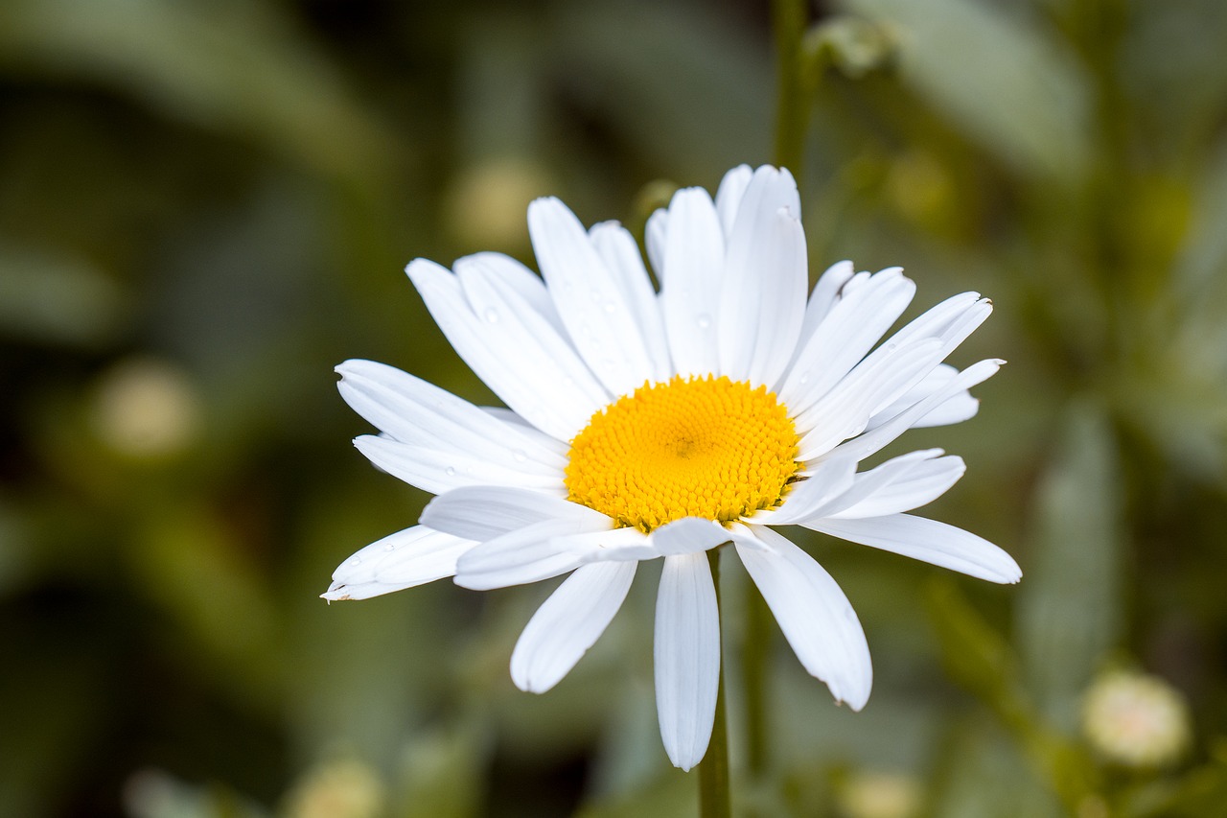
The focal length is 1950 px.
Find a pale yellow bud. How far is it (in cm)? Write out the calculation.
Position in the image: (1136, 720)
Endpoints: (1086, 696), (1189, 742)
Apparent span = √((1189 − 1086)² + (742 − 696)²) = 113 px
Physical span ≈ 1.4 cm
Distance = focal length × physical span ÷ apparent span = 1950 × 1.4 ÷ 113 = 24.2 cm
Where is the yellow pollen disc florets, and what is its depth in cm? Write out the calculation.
Position in the image: (683, 455)
Endpoints: (566, 472), (797, 437)
Apparent span = √((797 − 566)² + (472 − 437)²) = 234 px
Physical span ≈ 2.4 cm
Distance = focal length × physical span ÷ apparent span = 1950 × 2.4 ÷ 234 = 20.0 cm
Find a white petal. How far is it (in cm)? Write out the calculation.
Position in the image: (439, 419)
Endpoints: (336, 370), (562, 468)
Apparent span = √((562 − 336)² + (468 − 370)²) = 246 px
Physical span ≈ 2.5 cm
Distance = focal length × physical span ÷ apparent span = 1950 × 2.5 ÷ 246 = 19.8 cm
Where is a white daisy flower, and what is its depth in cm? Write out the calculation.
Position in the image: (671, 436)
Endpoints: (372, 460), (976, 407)
Apparent span = √((976 − 372)² + (460 − 407)²) = 606 px
Physical span ≈ 6.2 cm
Distance = focal length × physical span ÷ apparent span = 1950 × 6.2 ÷ 606 = 20.0 cm
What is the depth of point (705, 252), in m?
0.212
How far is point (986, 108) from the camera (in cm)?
32.0
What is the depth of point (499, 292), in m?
0.213
